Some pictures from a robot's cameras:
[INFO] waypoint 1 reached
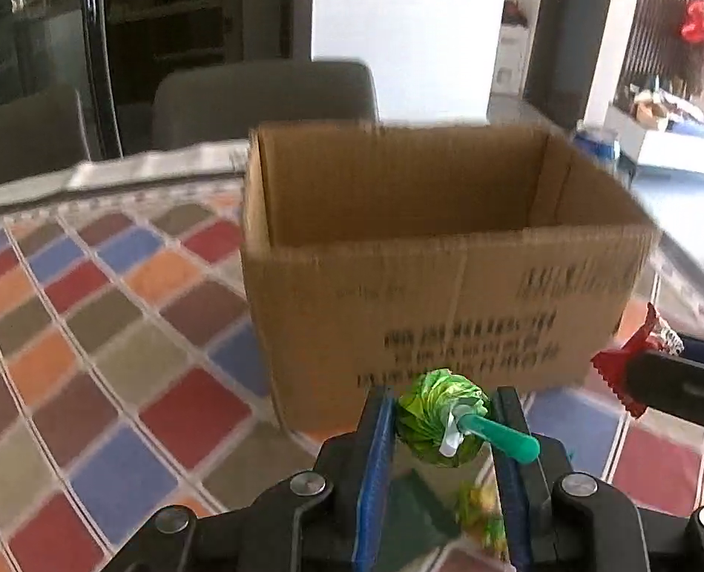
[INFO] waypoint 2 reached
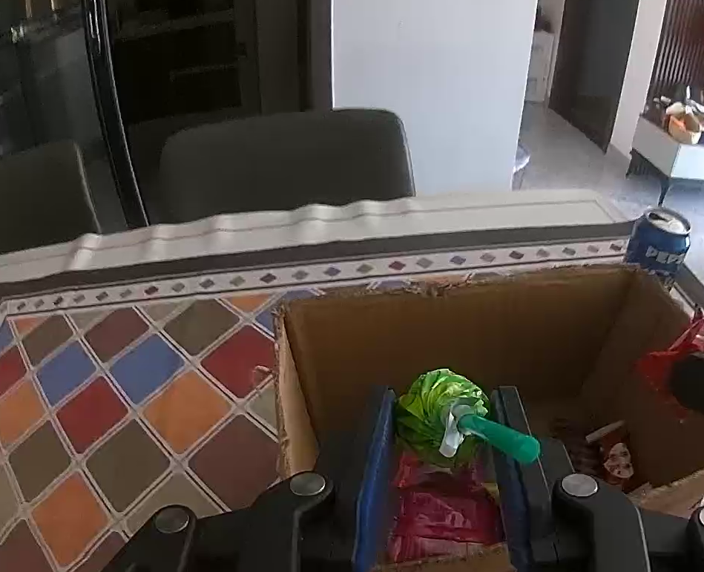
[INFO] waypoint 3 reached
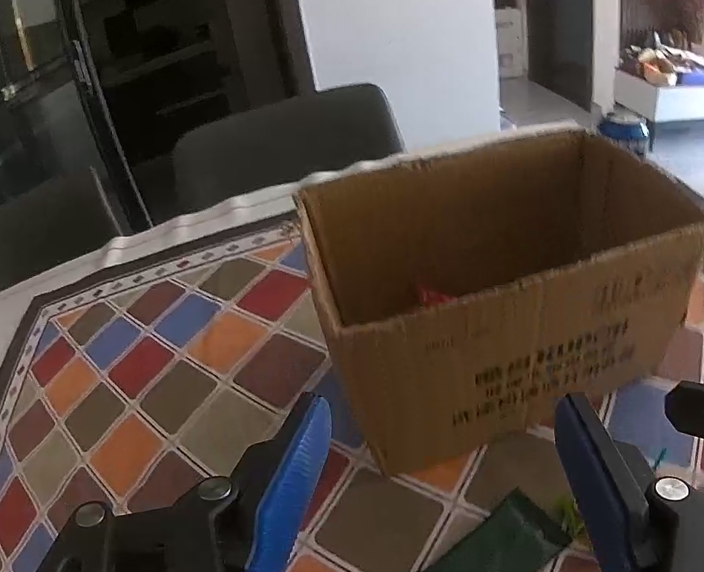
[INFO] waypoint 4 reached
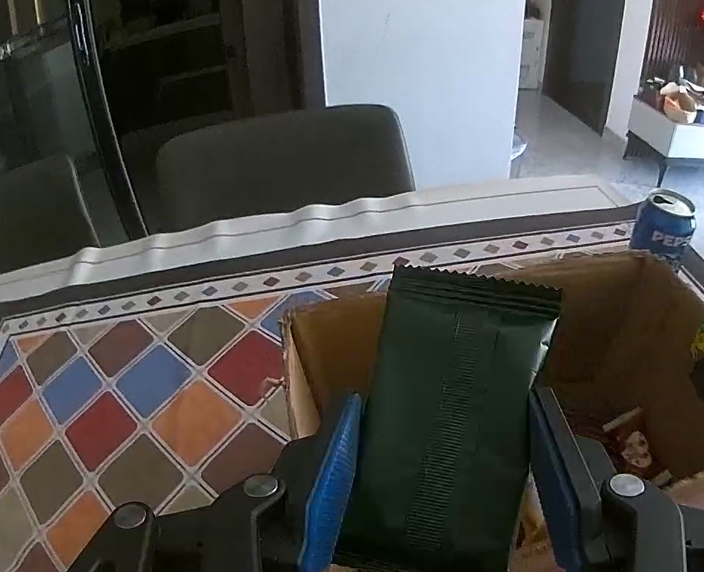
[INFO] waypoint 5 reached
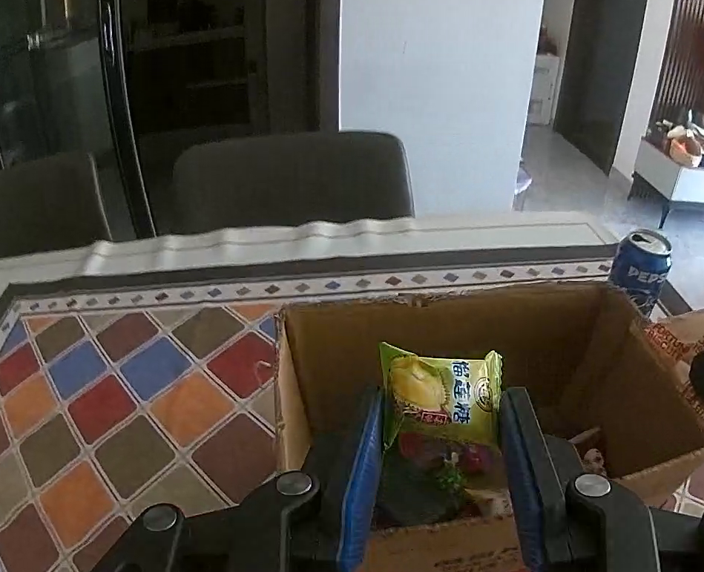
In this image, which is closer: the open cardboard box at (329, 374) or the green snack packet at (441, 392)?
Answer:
green snack packet
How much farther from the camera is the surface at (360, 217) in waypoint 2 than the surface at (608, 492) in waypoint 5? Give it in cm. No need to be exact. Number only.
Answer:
53
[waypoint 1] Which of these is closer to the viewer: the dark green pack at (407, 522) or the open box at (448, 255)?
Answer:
open box
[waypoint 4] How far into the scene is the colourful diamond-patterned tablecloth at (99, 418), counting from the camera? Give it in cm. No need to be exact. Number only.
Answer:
38
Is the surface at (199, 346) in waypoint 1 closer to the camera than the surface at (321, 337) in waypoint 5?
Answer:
No
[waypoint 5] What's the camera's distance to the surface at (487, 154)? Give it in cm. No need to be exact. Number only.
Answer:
140
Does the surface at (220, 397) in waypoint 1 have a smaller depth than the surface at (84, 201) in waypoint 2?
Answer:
Yes
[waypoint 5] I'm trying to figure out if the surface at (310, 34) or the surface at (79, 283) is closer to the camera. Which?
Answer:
surface at (79, 283)
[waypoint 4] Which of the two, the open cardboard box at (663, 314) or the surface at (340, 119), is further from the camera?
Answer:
surface at (340, 119)
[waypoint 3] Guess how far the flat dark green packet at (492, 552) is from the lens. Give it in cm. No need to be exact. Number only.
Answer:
23
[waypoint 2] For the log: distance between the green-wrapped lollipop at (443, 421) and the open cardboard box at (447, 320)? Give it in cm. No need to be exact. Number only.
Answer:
16
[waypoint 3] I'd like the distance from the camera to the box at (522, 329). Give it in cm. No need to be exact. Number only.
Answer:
22
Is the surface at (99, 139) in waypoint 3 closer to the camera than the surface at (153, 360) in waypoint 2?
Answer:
No
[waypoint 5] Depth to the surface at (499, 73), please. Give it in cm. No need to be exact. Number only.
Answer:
122
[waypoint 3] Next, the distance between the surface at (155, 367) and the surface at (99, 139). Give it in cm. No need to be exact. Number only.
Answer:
129
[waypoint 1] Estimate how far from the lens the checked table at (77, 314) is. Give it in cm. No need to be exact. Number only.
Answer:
38
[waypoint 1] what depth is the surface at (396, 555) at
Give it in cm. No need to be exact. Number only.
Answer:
22
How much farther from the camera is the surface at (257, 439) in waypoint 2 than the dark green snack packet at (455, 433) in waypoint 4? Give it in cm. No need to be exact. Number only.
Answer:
24
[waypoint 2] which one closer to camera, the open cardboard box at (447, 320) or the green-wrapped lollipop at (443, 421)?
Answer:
green-wrapped lollipop
